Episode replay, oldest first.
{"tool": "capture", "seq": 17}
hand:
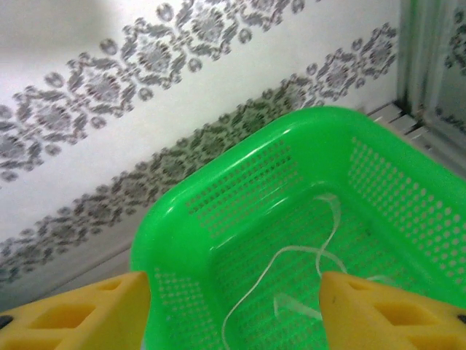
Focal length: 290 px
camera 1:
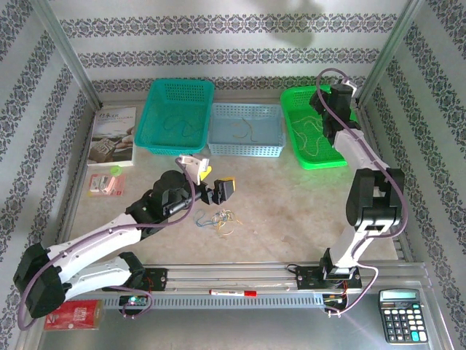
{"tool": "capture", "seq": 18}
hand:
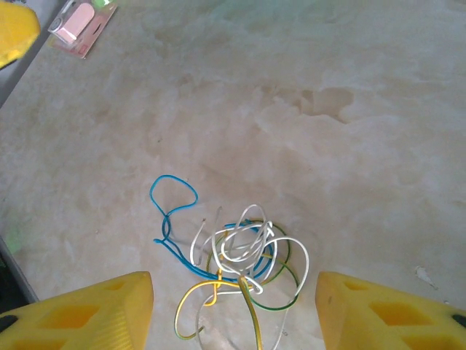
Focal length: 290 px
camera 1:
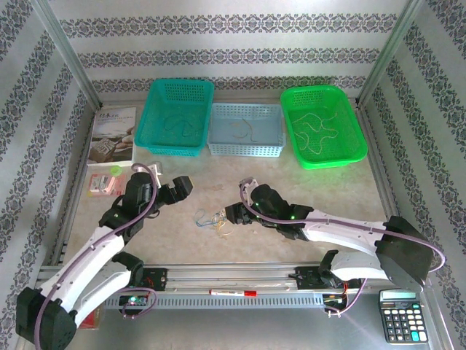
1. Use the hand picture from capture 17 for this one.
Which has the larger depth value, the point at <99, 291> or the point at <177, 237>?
point at <177, 237>
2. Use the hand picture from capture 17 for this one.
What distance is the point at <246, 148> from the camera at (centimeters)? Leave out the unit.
30.4
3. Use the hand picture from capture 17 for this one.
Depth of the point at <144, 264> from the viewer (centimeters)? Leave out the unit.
27.4
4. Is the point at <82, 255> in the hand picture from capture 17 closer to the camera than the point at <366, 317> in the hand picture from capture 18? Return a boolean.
false
